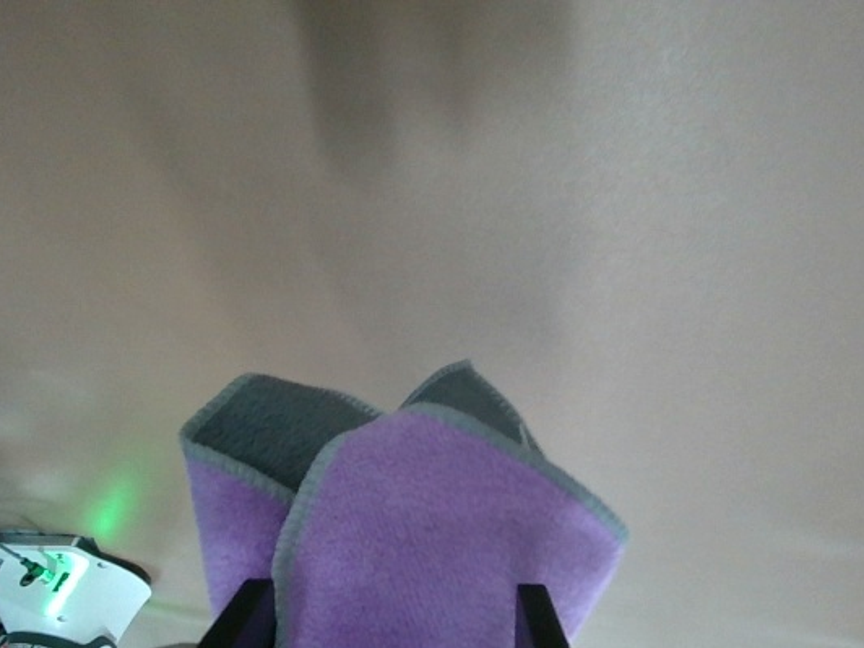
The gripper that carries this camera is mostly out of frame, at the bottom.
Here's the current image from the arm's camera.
planar end effector move to the towel at (413, 567) (m): right: 0.01, up: 0.02
